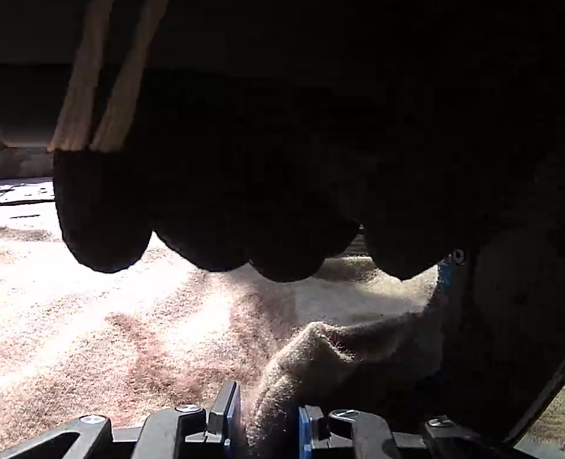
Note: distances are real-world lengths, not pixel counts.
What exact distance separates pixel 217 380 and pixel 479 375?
0.103 metres

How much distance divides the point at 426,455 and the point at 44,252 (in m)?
0.352

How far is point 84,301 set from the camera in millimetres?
246

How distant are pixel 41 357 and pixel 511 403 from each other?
19.1 cm

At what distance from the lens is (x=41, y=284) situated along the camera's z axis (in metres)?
0.262

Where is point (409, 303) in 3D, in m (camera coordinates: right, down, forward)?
(0.071, 0.040, 0.237)

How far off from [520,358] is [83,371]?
0.540 ft

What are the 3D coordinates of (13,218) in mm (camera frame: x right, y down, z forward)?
(-377, -26, 538)

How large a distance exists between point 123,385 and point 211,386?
0.036m

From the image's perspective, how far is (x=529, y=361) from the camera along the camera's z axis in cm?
10.5

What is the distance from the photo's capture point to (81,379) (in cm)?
16.0

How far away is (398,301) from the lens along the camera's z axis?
241 millimetres

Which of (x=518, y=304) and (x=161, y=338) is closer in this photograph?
(x=518, y=304)

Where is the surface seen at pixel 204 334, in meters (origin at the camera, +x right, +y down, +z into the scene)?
(-0.037, 0.050, 0.205)

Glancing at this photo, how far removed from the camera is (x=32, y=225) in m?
0.451

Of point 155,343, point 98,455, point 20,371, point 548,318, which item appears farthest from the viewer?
point 155,343

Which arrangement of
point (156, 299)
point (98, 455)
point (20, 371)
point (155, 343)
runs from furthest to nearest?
point (156, 299) > point (155, 343) > point (20, 371) > point (98, 455)

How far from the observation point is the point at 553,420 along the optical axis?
0.149 metres

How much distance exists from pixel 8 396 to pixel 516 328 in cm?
18.1

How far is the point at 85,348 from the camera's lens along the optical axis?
18.1cm

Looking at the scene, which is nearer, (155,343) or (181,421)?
(181,421)

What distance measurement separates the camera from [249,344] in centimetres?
19.8

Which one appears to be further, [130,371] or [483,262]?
[130,371]
